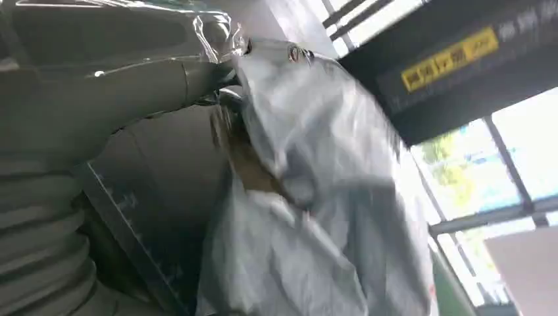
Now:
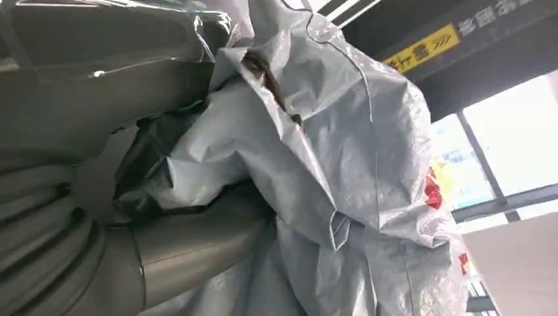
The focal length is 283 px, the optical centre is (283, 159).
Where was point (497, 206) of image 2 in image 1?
[524, 209]
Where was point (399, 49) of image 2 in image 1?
[432, 53]
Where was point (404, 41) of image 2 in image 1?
[439, 44]
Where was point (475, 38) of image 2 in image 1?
[515, 41]
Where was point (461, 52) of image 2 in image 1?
[501, 56]
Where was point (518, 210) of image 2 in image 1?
[547, 214]
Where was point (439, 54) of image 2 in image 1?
[479, 58]
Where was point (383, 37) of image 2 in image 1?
[420, 41]
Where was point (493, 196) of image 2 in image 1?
[519, 199]
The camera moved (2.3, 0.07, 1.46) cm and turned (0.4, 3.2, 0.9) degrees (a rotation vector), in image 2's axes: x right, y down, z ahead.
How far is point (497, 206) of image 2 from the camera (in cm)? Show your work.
In image 1: (524, 209)
Lens distortion: small
Corrected for the turn = (524, 209) rotated by (-0.4, -3.2, -0.9) degrees = (499, 205)
Shift in x = 499 - 497 = 2 px, too small to triangulate
Estimated depth ≈ 204.1 cm
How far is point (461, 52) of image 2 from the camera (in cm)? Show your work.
In image 1: (501, 56)
Lens distortion: small
Corrected for the turn = (501, 56) rotated by (-0.4, -3.2, -0.9) degrees = (475, 59)
Shift in x = 475 - 461 = 14 px
Pixels from centre = 475 - 283 = 192 px
Depth = (focal length × move right - pixels from centre × move ahead) / shift = (283 × 2.3 - 192 × 1.46) / 14 = (650.9 - 280.32) / 14 = 370.58 / 14 = 26.5 cm
